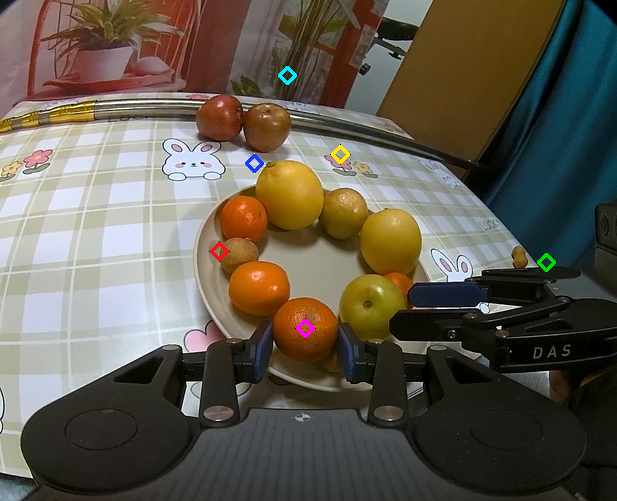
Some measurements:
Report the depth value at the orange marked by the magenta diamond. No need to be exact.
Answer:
13 cm
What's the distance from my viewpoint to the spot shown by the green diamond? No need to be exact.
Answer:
44 cm
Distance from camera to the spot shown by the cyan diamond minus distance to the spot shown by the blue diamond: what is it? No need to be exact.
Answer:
35 cm
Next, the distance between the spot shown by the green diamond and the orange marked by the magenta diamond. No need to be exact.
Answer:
61 cm
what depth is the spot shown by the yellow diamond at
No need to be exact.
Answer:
41 cm
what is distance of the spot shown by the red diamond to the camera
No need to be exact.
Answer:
19 cm
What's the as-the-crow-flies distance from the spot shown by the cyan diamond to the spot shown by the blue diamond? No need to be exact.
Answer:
53 cm
